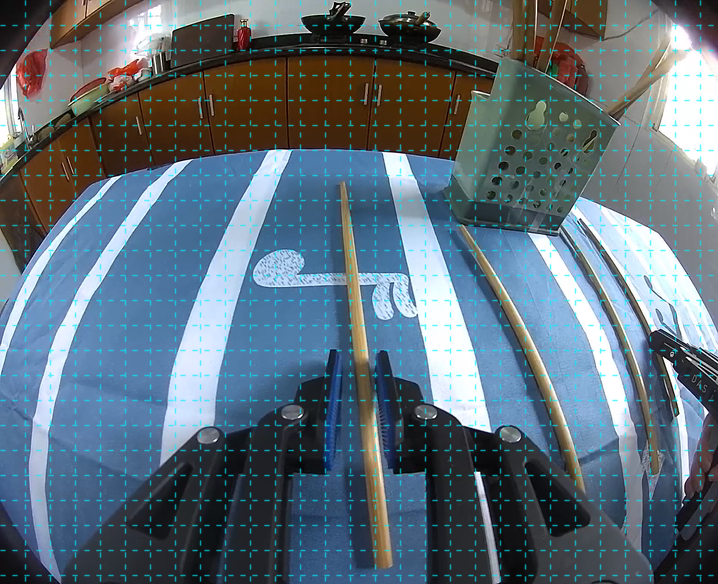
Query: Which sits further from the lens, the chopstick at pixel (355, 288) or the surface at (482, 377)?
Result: My answer is the chopstick at pixel (355, 288).
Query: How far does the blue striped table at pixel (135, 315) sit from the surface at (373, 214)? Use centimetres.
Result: Around 19.2 centimetres.
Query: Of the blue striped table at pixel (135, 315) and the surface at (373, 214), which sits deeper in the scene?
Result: It's the surface at (373, 214).
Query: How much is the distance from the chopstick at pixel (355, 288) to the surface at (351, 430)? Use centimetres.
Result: Roughly 8.0 centimetres.
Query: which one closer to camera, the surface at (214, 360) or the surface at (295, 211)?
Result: It's the surface at (214, 360).
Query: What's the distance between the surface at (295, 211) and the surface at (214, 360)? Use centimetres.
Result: About 13.3 centimetres, straight-line.
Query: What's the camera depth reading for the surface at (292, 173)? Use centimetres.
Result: Approximately 25.2 centimetres.
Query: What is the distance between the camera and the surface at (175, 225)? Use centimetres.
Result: Maybe 19.3 centimetres.
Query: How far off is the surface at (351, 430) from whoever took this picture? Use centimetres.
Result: About 11.4 centimetres.
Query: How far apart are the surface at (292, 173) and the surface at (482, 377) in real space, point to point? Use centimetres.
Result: The distance is about 24.2 centimetres.
